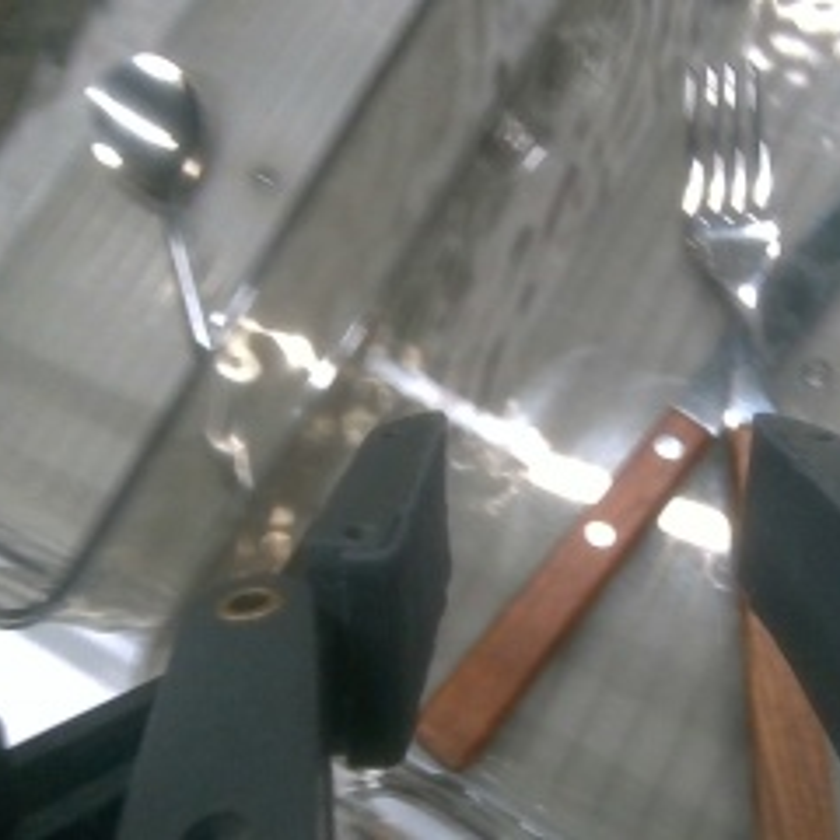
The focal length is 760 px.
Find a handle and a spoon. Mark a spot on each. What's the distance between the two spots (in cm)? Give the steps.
Handle: at (488, 680), depth ≈ 17.2 cm
Spoon: at (145, 99), depth ≈ 23.7 cm
Offset in the image plane ≈ 19.4 cm
Depth offset = 23.7 − 17.2 = 6.5 cm
Distance = √(offset in the image plane² + depth offset²) = √(19.4² + 6.5²) = 20.5 cm
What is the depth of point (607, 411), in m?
0.202
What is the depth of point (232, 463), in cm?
15.4
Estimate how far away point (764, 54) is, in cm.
23.6
